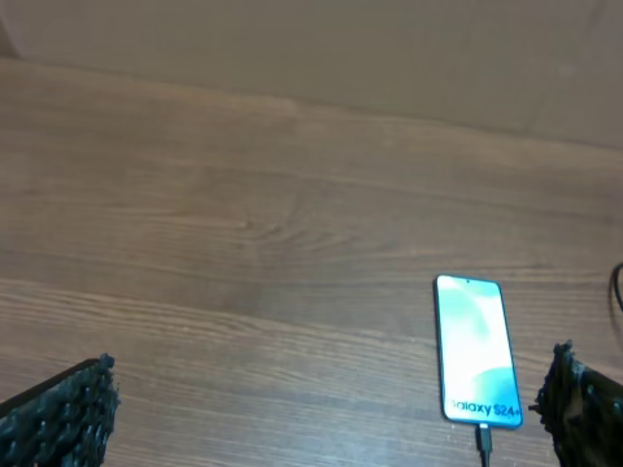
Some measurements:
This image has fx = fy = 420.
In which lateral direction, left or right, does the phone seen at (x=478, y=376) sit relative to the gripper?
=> Right, as far as I can tell.
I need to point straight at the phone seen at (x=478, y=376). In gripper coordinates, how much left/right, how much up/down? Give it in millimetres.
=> Go 162 mm right and 240 mm down.
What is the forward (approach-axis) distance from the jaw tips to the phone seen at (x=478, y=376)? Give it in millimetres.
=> Approximately 244 mm.
